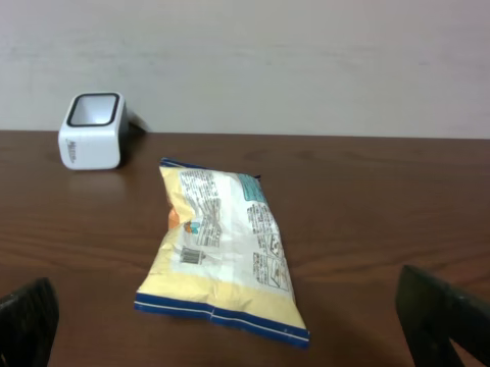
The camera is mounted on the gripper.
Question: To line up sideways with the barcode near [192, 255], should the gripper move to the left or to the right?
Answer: left

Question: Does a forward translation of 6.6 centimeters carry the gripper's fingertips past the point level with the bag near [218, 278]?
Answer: no

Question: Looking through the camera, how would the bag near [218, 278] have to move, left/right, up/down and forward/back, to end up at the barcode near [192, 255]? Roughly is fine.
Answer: left: 2 centimeters, then up: 1 centimeter, then forward: 2 centimeters

